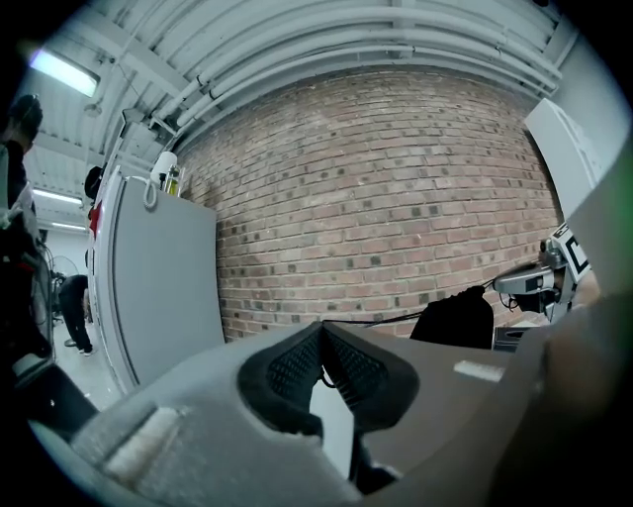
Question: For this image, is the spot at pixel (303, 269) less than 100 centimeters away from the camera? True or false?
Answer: true

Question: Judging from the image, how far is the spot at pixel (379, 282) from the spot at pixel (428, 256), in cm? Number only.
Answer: 23

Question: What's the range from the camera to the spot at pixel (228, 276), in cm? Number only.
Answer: 76

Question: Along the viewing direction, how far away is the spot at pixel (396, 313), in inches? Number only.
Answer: 21

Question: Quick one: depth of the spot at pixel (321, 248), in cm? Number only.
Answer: 63

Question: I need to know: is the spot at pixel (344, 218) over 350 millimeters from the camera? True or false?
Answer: true

